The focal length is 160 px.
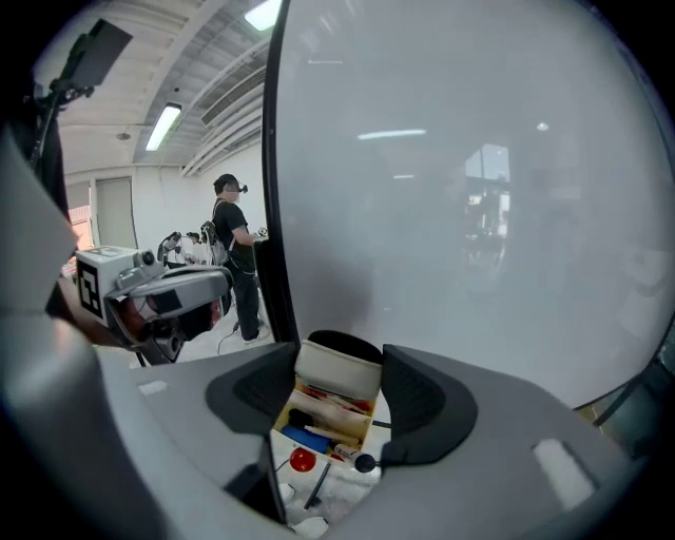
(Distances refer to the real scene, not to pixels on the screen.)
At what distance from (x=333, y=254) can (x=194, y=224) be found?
15.012 ft

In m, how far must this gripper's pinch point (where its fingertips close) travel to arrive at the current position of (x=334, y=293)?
0.07

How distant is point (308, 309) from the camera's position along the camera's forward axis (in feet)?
0.61

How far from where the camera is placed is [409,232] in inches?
4.84

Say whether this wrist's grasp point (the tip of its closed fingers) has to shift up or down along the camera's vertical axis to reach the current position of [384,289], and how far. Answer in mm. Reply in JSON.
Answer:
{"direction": "up", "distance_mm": 31}

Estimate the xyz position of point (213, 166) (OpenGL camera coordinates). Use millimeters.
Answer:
(-2462, 1952, -2299)

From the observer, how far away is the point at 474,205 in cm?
9.7

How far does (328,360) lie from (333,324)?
0.09 m

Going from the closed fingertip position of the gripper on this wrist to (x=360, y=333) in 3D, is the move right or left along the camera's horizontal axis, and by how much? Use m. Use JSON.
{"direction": "right", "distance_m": 0.030}

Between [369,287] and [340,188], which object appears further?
[369,287]

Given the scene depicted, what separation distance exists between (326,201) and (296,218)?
36 millimetres

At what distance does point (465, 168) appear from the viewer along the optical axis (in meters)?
0.09

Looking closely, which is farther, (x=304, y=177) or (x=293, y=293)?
(x=293, y=293)

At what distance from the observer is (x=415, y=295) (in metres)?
0.14

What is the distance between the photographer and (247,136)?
6.081 ft

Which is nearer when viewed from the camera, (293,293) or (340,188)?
(340,188)

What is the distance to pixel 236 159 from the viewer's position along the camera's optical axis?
82.50 inches

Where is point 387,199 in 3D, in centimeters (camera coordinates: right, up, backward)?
(3.8, 5.4, -12.0)

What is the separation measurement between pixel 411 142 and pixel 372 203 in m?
0.06

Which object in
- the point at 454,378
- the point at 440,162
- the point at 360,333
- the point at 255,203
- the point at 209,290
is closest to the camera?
the point at 454,378

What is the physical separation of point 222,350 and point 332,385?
6.782 feet

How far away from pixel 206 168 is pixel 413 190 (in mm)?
4110

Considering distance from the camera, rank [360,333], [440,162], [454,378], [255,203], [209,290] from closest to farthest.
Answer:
[454,378]
[440,162]
[209,290]
[360,333]
[255,203]

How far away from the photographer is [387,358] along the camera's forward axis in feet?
0.26

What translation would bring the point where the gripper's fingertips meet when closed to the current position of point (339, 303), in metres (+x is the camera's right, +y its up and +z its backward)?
(0.006, 0.013, -0.063)

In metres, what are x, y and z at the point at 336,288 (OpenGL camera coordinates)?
(-0.003, -0.023, -0.164)

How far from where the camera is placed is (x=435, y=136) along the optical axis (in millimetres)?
90
